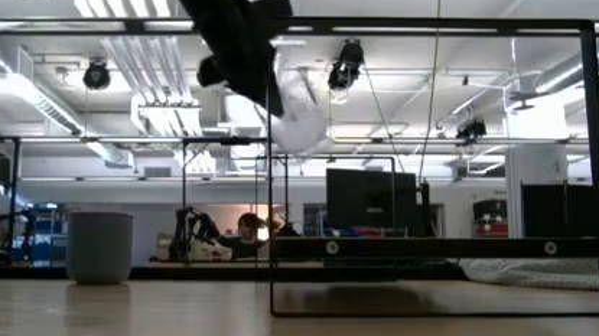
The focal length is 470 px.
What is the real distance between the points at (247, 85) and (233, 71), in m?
0.035
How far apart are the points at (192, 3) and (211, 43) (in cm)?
4.7
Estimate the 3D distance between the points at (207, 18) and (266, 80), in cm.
9.6
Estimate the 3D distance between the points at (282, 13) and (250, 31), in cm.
3.9
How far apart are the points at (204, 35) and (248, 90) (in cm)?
8.1
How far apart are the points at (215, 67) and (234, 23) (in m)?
0.087
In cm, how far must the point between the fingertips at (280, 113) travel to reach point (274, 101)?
1.9
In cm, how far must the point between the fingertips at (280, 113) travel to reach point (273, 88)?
3.3
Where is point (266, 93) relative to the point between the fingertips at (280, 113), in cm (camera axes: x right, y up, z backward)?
-1.9, 2.0, 2.1
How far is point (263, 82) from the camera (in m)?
0.555
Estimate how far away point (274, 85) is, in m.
0.560
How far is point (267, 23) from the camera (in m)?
0.470
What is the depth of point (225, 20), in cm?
52.5
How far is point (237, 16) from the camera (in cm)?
52.9
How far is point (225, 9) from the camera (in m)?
0.524
